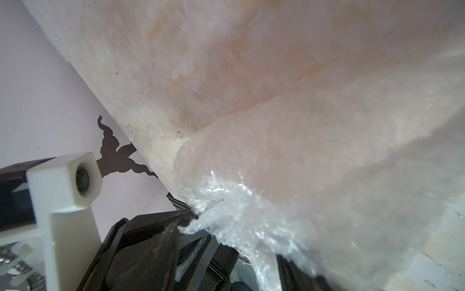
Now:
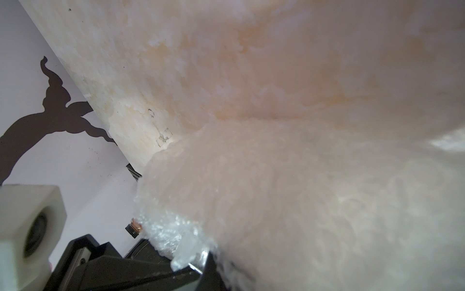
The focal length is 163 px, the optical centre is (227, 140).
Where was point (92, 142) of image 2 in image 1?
[137, 178]
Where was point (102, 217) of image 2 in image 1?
hidden
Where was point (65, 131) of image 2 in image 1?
[117, 171]
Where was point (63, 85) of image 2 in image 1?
[113, 134]
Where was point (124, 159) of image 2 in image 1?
[164, 188]
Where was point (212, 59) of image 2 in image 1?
[217, 72]
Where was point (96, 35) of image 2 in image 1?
[135, 85]
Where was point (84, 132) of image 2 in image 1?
[131, 169]
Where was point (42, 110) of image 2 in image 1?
[100, 157]
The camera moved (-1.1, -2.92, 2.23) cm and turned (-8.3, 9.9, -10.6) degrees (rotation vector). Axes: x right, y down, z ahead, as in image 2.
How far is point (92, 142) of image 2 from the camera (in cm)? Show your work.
Match in image 1: (137, 178)
Lens distortion: small
Corrected for the turn = (137, 178) rotated by (8.3, -9.9, 10.6) degrees = (94, 135)
Parallax in y = 135 − 142 = -7 px, too small to triangulate
Depth ≈ 46.5 cm
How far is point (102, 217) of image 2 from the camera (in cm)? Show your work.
Match in image 1: hidden, so can't triangulate
Depth ≈ 51.9 cm
